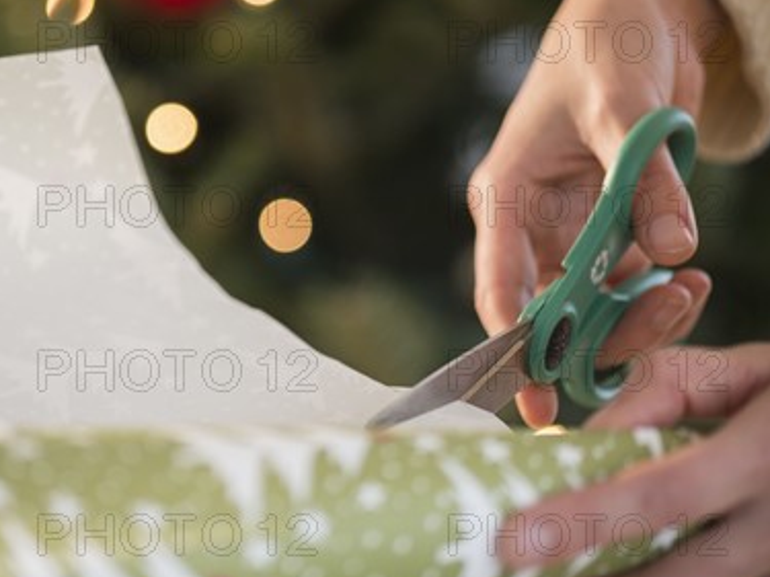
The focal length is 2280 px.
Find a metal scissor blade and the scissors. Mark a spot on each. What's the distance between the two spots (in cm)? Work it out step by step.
Metal scissor blade: pixel (467, 380), depth ≈ 65.8 cm
Scissors: pixel (567, 302), depth ≈ 68.7 cm
Offset in the image plane ≈ 4.0 cm
Depth offset = 68.7 − 65.8 = 2.9 cm
Total distance = √(offset in the image plane² + depth offset²) = √(4.0² + 2.9²) = 4.9 cm
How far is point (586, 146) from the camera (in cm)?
84.3
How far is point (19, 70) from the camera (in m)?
0.67
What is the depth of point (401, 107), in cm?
143.1
